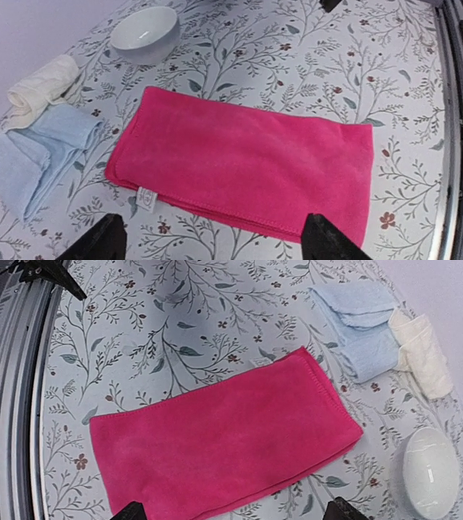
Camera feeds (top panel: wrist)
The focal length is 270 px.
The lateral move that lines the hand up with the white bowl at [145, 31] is 4.8 inches to the left.
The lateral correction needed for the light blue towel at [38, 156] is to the left.
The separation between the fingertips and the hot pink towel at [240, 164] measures 7.9 inches.
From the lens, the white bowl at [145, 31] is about 18.3 inches away.
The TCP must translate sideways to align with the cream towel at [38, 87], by 10.8 inches to the left.
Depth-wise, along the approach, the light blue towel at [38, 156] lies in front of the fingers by 7.6 inches.
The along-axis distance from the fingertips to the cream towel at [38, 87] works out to 10.7 inches.
